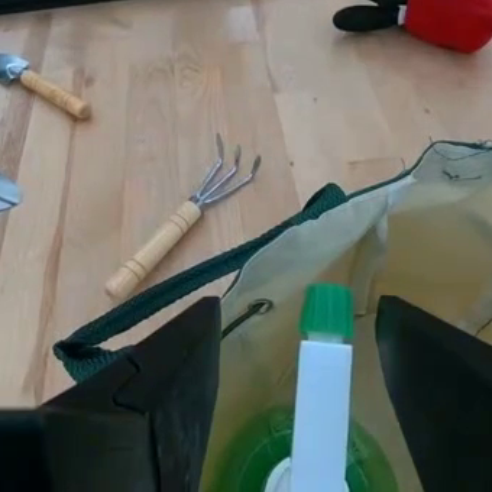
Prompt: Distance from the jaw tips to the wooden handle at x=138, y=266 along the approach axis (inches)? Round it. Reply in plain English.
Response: The forward offset of the wooden handle at x=138, y=266 from the gripper's fingertips along the tool axis is 8 inches.

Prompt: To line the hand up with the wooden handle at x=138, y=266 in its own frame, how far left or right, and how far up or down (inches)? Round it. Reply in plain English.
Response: To line the gripper up with the wooden handle at x=138, y=266 in its own frame, it should move 3 inches left and 3 inches down.

